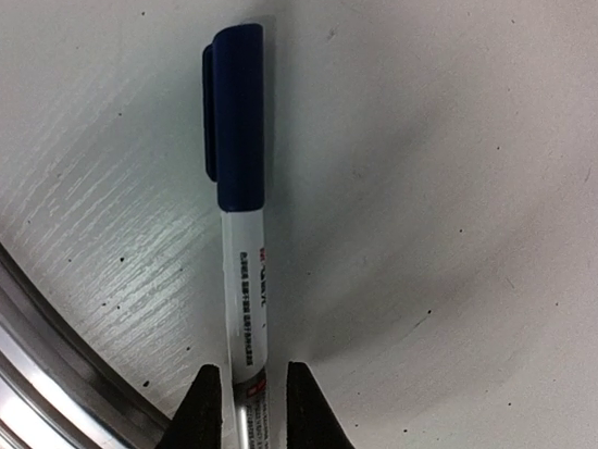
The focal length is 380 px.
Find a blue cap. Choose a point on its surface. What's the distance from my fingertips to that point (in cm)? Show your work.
Where the fingertips would meet: pixel (263, 376), depth ≈ 9.4 cm
Blue cap: pixel (233, 62), depth ≈ 7.9 cm
Ahead = object depth - fingertip depth = 7.9 - 9.4 = -1.5 cm
Right of the fingertips ≈ -0.7 cm
Down from the fingertips ≈ -7.9 cm
Straight-line distance = sqrt(ahead^2 + right^2 + down^2) = sqrt((-1.5)^2 + (-0.7)^2 + (-7.9)^2) = 8.1 cm
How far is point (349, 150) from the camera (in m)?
0.092
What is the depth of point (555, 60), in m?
0.086
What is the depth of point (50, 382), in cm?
9.5
